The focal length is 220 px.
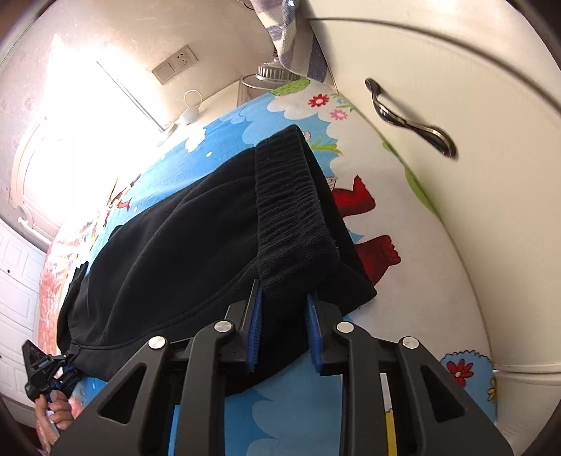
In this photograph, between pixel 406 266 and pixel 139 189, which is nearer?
pixel 406 266

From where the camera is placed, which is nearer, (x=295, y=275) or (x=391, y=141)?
(x=295, y=275)

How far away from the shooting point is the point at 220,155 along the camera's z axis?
1.063 feet

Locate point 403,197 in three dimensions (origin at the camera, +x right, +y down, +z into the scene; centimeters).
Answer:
(10.7, -3.1, 16.8)

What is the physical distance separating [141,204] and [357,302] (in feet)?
1.42

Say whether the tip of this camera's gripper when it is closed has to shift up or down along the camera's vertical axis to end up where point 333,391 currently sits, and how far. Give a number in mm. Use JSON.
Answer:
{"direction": "down", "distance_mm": 72}

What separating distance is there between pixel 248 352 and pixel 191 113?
0.74 m

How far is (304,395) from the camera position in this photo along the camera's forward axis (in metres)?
0.12

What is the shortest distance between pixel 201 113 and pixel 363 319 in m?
0.72

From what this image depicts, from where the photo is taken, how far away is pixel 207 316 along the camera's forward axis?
0.15 meters

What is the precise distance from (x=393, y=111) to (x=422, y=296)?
15.9cm

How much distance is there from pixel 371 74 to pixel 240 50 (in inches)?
27.16

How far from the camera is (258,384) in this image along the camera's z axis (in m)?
0.14

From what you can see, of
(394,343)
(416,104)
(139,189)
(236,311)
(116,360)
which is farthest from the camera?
(139,189)

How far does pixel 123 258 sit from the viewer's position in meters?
0.23

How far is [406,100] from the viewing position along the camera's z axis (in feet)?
0.42

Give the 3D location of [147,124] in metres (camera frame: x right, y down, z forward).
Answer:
(-0.577, -0.463, 0.709)

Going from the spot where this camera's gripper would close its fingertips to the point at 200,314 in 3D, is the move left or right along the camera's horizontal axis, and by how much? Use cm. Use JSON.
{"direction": "left", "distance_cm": 6.4}

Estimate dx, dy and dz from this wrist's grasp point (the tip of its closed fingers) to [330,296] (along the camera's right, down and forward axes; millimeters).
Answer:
(29, 4, 2)

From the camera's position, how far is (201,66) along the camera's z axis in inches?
23.03

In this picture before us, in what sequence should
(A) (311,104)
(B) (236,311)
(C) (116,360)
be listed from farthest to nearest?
(A) (311,104), (C) (116,360), (B) (236,311)

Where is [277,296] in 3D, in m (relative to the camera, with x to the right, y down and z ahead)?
(-0.003, 0.035, 0.116)

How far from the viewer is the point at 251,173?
0.628 feet

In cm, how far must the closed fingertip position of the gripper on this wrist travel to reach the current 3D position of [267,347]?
4.2

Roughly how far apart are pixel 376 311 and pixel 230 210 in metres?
0.14

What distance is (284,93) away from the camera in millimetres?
356
